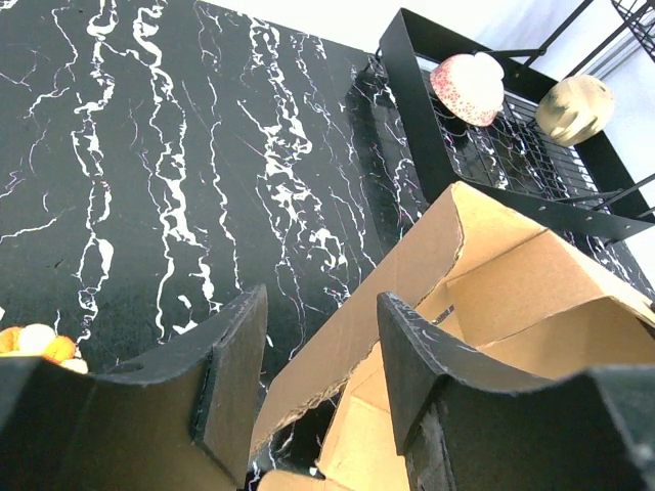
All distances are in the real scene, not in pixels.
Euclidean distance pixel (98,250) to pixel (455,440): 0.284 meters.
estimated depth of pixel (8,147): 0.286 meters.
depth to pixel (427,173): 0.436 meters.
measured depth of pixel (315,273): 0.353 meters.
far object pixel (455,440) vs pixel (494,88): Pixel (494,88).
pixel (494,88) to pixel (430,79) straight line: 0.091 meters.
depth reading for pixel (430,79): 0.577 meters.
